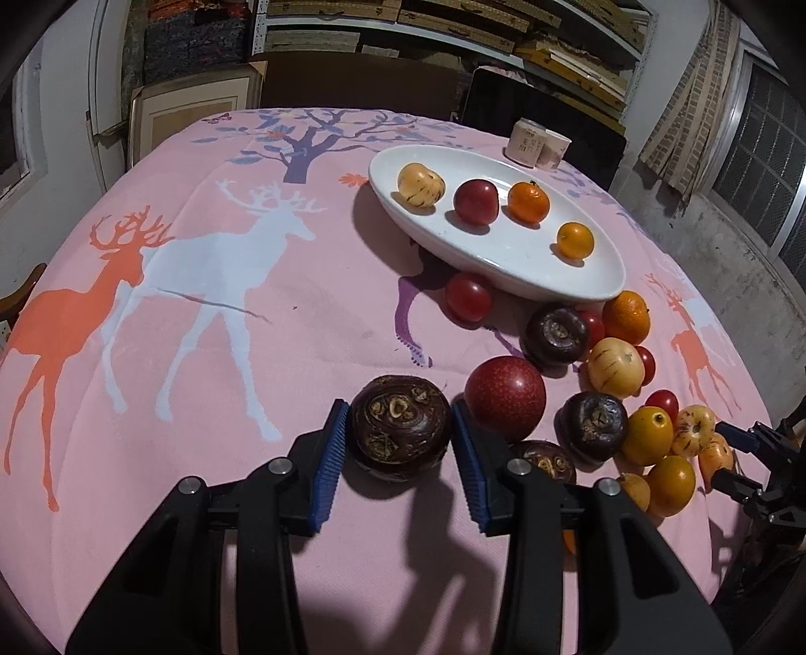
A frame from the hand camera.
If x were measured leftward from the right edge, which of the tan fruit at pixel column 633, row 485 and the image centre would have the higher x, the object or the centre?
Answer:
the centre
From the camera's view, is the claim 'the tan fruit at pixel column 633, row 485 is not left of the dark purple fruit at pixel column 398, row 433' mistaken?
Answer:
no
